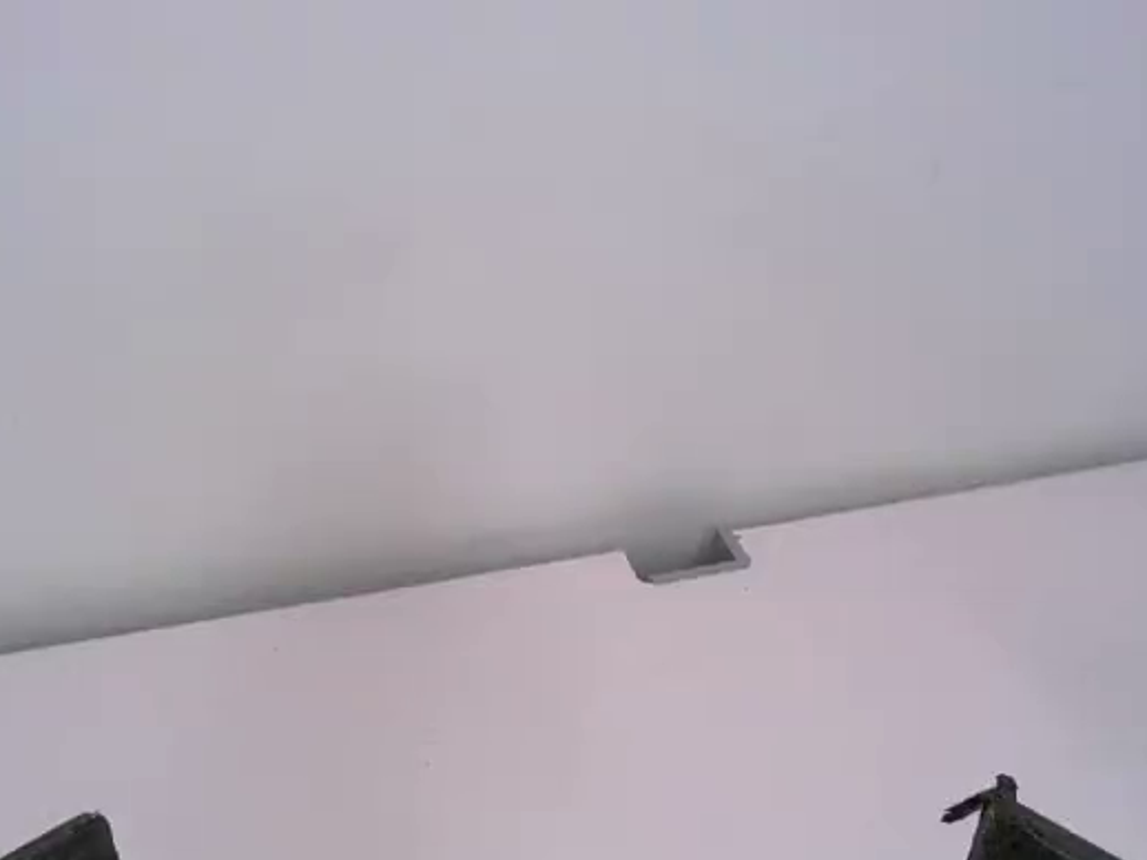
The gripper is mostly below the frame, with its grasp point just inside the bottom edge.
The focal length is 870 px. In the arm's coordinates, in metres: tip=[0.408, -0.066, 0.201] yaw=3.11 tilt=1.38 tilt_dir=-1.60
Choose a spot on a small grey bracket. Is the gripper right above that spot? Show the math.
Small grey bracket: at (698, 566)
Where the gripper would land: below the picture
Gap right in the picture: about 0.098 m
Gap up in the picture: about 0.355 m
Picture right, in the arm's axes = (cos(yaw), sin(yaw)) = (cos(3.11), sin(3.11)) = (-1.000, 0.032)
Picture up, in the arm's axes = (-sin(yaw), cos(yaw)) = (-0.032, -1.000)
Move = gap right * picture right + gap up * picture up = 0.098 * (-1.000, 0.032) + 0.355 * (-0.032, -1.000) = (-0.109, -0.352) m
Goal = tip + move = (0.408, -0.066) + (-0.109, -0.352) = (0.299, -0.418) m
Length of the move = sqrt((-0.109)^2 + (-0.352)^2) = 0.368 m
Lined up (within 0.02 m)? 0.368 >= 0.02, so no
